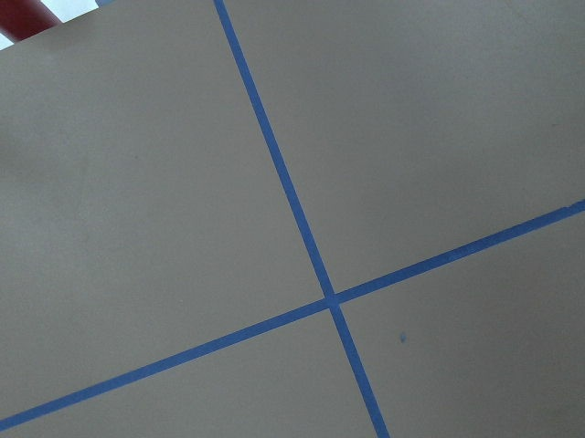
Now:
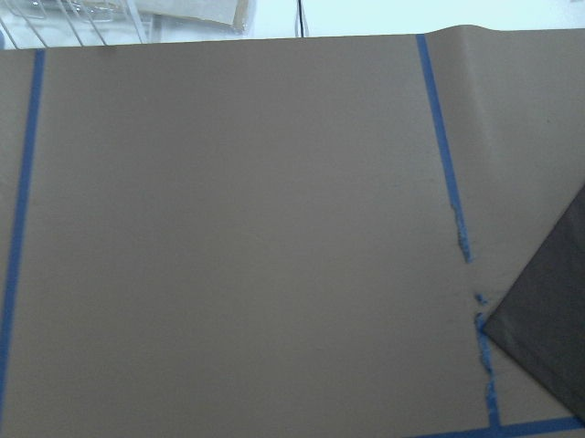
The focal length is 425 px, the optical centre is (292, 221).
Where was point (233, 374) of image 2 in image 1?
[517, 149]
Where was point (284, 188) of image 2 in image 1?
out of view
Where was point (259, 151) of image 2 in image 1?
out of view
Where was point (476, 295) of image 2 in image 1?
out of view
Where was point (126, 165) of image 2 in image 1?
[352, 29]
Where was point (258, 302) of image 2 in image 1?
[511, 91]
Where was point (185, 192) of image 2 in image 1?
[409, 31]
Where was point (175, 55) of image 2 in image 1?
out of view
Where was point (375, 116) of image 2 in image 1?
out of view
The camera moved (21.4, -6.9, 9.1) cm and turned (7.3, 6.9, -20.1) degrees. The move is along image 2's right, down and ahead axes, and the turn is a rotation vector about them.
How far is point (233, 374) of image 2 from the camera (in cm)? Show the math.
In image 1: (517, 149)
Lens distortion: small
With the camera's turn undone = (517, 149) rotated by (-7.3, -6.9, 20.1) degrees = (457, 273)
Parallax in x = 457 − 233 = 224 px
Pixels from centre = 457 − 292 = 165 px
Depth = (focal length × move right − pixels from centre × move ahead) / parallax = (425 × 21.4 − 165 × 9.1) / 224 = (9095 − 1501.5) / 224 = 7593.5 / 224 = 33.9 cm
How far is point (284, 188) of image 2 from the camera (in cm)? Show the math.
In image 1: out of view, so can't triangulate
Depth ≈ 39.3 cm
